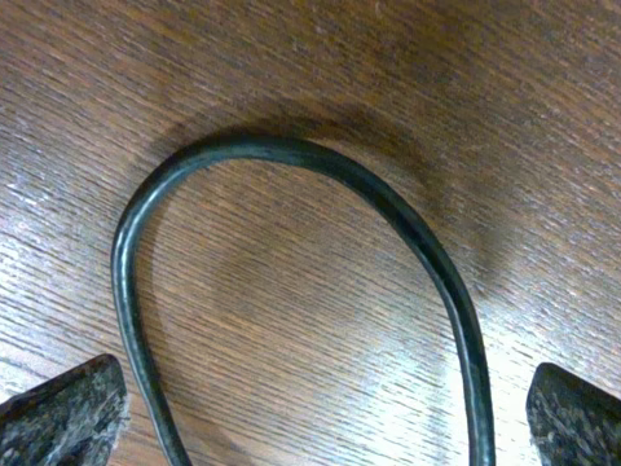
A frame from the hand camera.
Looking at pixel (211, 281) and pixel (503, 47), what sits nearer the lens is pixel (503, 47).
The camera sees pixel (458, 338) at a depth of 10.3 cm.
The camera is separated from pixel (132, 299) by 11.5 cm.
